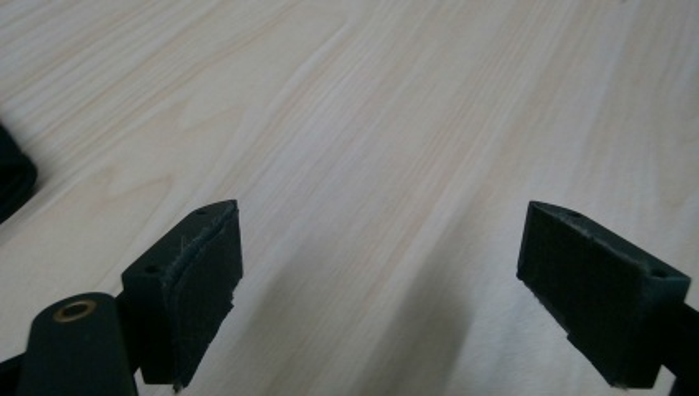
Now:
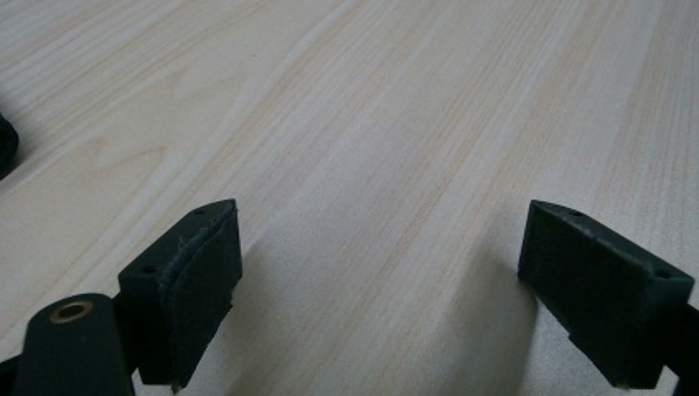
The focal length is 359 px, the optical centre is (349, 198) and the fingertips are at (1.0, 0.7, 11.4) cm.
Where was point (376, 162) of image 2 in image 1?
[365, 194]
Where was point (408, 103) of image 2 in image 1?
[393, 136]
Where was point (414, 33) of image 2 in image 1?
[401, 67]
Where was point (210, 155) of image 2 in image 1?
[214, 185]
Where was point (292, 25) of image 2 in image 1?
[288, 55]
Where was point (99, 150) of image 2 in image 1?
[111, 179]
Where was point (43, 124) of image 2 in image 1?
[56, 152]
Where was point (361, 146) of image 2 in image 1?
[352, 178]
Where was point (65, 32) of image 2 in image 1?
[70, 56]
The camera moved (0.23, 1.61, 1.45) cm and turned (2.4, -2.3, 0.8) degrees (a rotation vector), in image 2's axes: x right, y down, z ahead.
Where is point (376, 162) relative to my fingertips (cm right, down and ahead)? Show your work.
Match in image 1: (365, 194)
Lens distortion: small
Without the rotation = (365, 194) rotated by (-2.4, 2.3, -0.8) degrees = (380, 209)
Parallax in y = 209 - 162 = 47 px
Pixels from centre = 209 - 198 = 11 px
Depth = (focal length * move down - pixels from centre * move ahead) / parallax = (359 * 1.61 - 11 * 1.45) / 47 = (577.99 - 15.95) / 47 = 562.04 / 47 = 12.0 cm
Right of the camera = (x - centre x) * depth / focal length = (376 - 349) * 12.0 / 359 = 0.9 cm
Down from the camera = (y - centre y) * depth / focal length = (162 - 198) * 12.0 / 359 = -1.2 cm
From the fingertips = (right, down, depth) - fingertips = (0.9, -1.2, 12.0) - (1.0, 0.7, 11.4) = (-0.1, -1.9, 0.6) cm
Between the fingers? maybe
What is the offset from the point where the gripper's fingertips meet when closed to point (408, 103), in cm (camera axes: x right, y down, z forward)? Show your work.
Match in image 1: (393, 136)
Lens distortion: small
Without the rotation = (393, 136) rotated by (-2.4, 2.3, -0.8) degrees = (407, 150)
Parallax in y = 150 - 103 = 47 px
Pixels from centre = 150 - 198 = -48 px
Depth = (focal length * move down - pixels from centre * move ahead) / parallax = (359 * 1.61 - (-48) * 1.45) / 47 = (577.99 - (-69.6)) / 47 = 647.59 / 47 = 13.8 cm
Right of the camera = (x - centre x) * depth / focal length = (408 - 349) * 13.8 / 359 = 2.3 cm
Down from the camera = (y - centre y) * depth / focal length = (103 - 198) * 13.8 / 359 = -3.7 cm
From the fingertips = (right, down, depth) - fingertips = (2.3, -3.7, 13.8) - (1.0, 0.7, 11.4) = (1.3, -4.4, 2.4) cm
Between the fingers? no
